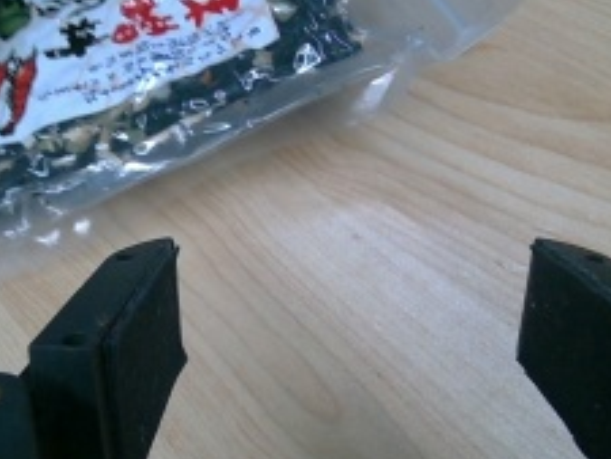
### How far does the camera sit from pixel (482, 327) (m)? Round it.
0.15 m.

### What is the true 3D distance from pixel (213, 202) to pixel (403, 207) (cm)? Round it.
About 6 cm apart.

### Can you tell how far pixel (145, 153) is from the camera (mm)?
Roughly 181 mm from the viewpoint.

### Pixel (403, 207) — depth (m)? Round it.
Pixel (403, 207) sits about 0.17 m away.

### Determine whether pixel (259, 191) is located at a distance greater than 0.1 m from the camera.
yes

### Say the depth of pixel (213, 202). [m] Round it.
Depth: 0.18 m.

